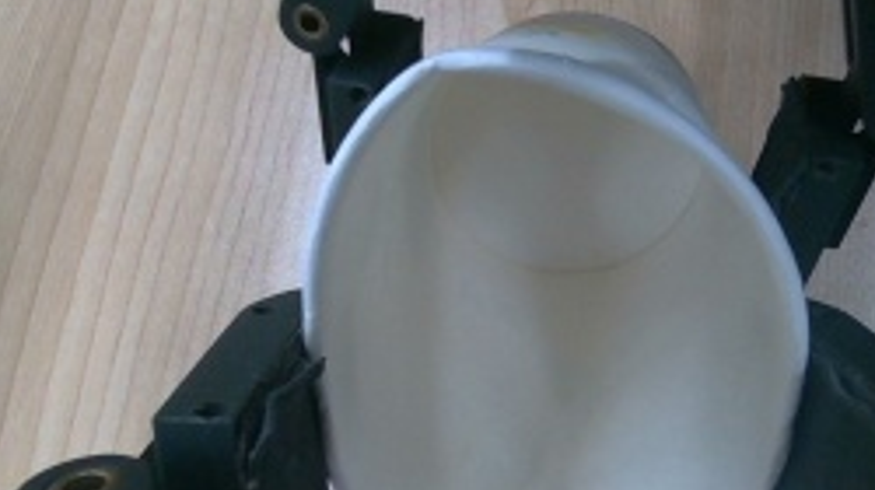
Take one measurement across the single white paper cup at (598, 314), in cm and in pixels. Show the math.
True span ≈ 5.6 cm
Edges: (325, 367), (795, 276)
Span in the image = √((795 - 325)² + (367 - 276)²) = 479 px
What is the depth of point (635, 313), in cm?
13.2
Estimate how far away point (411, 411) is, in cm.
10.9
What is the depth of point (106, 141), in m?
0.21
